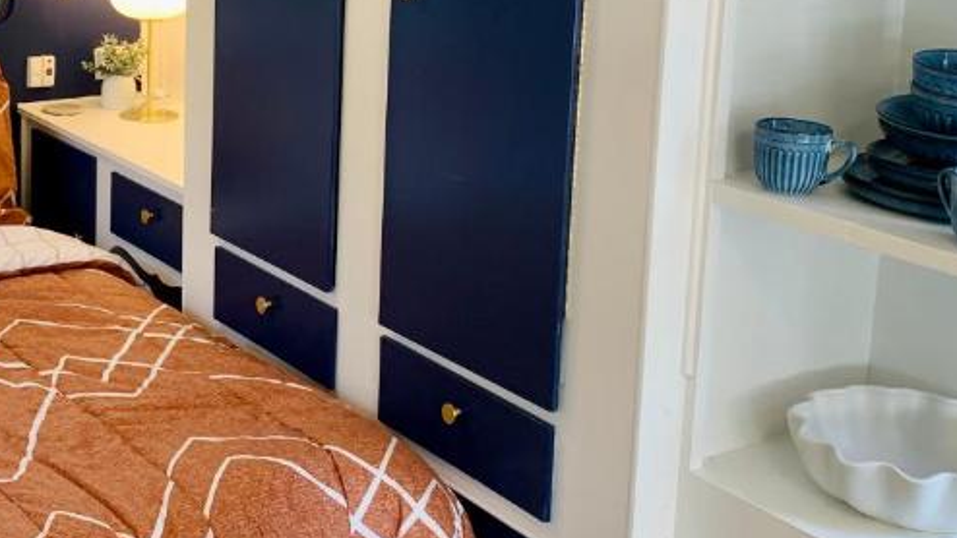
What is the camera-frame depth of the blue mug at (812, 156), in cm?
197.3
